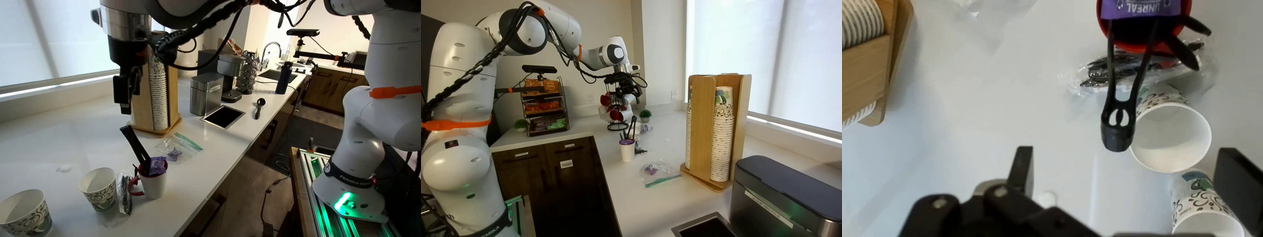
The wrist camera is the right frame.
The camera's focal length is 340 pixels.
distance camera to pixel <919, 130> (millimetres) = 563
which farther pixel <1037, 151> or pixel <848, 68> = pixel <1037, 151>
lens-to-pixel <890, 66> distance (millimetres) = 496
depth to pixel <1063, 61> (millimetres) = 467
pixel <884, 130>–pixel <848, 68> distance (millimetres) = 203
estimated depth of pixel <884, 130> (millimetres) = 576
